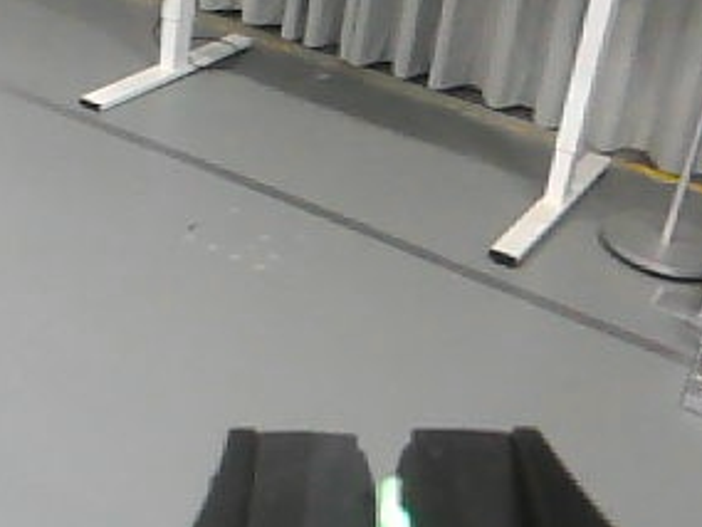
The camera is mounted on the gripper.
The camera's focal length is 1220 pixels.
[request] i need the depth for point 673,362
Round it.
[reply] 2.24 meters
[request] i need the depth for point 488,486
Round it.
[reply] 0.11 meters
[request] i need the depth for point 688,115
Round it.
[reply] 2.91 meters
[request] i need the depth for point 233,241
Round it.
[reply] 2.37 meters
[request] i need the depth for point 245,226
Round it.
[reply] 2.43 meters
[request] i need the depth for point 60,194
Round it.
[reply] 2.43 meters
